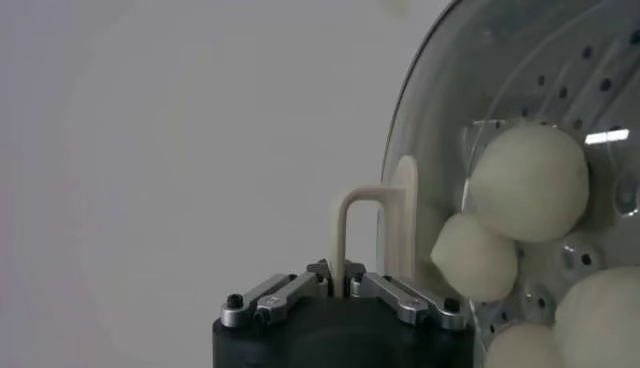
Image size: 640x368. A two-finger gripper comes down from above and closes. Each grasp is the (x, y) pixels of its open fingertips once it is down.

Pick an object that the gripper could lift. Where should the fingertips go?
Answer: [[511, 242], [555, 119]]

